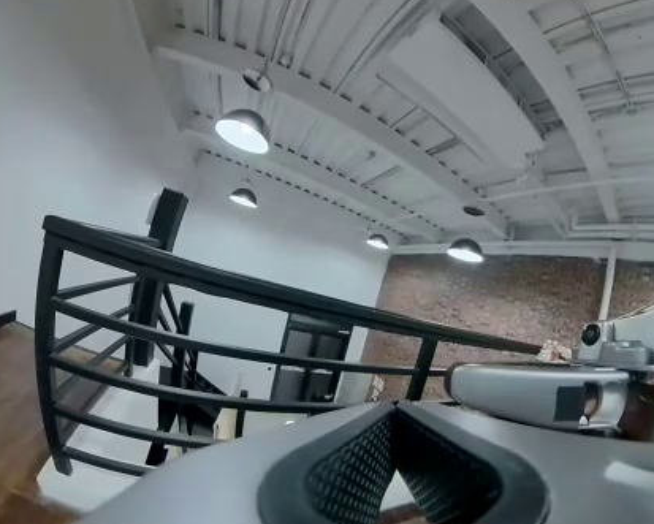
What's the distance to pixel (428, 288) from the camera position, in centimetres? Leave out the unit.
514.6
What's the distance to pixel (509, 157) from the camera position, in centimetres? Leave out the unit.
177.7
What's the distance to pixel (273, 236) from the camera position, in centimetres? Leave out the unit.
584.9
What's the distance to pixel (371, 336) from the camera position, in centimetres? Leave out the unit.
672.2
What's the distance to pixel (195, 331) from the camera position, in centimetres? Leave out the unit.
520.2
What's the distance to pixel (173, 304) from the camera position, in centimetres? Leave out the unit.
219.8
